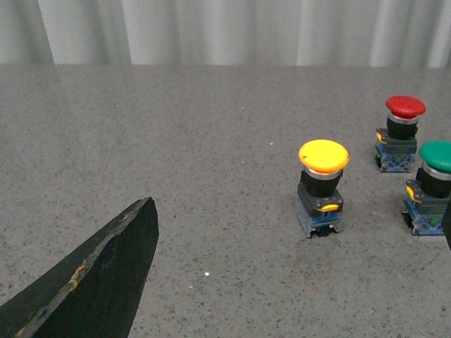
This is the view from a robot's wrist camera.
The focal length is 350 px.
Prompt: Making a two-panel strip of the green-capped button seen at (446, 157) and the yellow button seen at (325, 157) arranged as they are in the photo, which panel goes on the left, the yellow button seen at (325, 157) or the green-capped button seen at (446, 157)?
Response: the yellow button

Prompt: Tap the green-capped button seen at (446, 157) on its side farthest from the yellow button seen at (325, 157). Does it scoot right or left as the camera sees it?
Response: left

